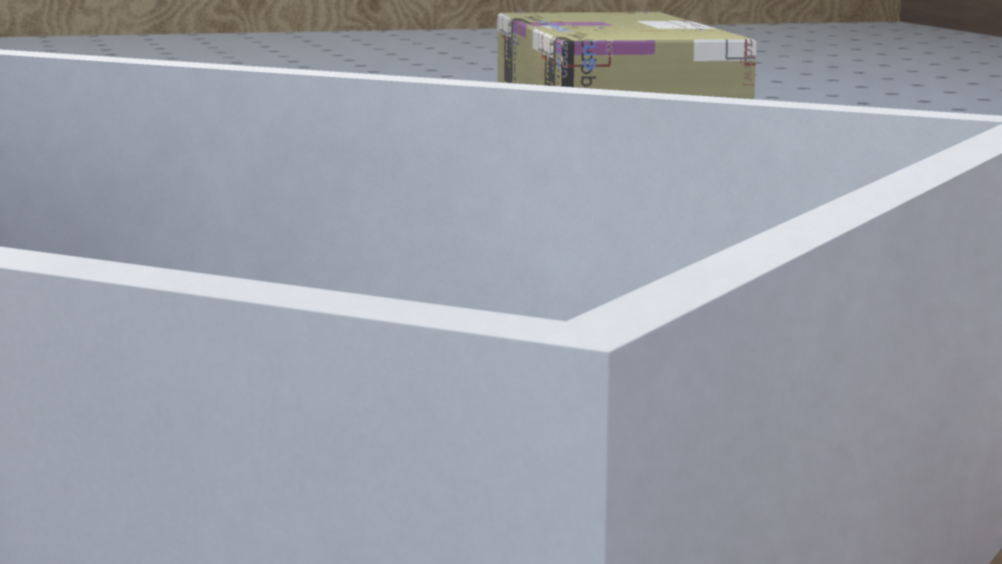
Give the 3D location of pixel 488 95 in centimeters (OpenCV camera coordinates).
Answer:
(-0.3, -4.0, 39.5)

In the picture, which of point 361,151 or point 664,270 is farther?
point 361,151

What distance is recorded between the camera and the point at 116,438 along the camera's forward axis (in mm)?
207

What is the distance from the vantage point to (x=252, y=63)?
1.197 m

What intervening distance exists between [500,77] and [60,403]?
49.4cm

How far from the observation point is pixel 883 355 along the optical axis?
10.10 inches

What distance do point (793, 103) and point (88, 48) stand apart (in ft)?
3.276

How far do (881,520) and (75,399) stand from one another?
0.119 meters

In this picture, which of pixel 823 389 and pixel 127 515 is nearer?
pixel 127 515

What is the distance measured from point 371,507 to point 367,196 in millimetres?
227

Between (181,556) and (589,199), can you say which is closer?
(181,556)

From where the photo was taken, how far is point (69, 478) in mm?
212

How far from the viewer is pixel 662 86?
0.587m

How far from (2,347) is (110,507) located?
0.074 feet

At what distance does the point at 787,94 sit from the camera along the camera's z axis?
1.048 meters

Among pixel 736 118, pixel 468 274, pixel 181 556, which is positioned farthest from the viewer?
pixel 468 274

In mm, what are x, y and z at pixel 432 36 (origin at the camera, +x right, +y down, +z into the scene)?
(-52, -187, 1411)

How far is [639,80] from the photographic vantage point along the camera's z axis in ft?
1.919

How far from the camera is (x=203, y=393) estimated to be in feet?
0.656

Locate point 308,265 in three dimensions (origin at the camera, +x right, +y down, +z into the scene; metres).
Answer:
(-0.044, -0.004, 0.426)

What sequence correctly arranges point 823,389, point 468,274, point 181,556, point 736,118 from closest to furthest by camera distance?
point 181,556 < point 823,389 < point 736,118 < point 468,274

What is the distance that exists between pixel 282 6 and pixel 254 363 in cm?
126.6

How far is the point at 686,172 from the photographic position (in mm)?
376
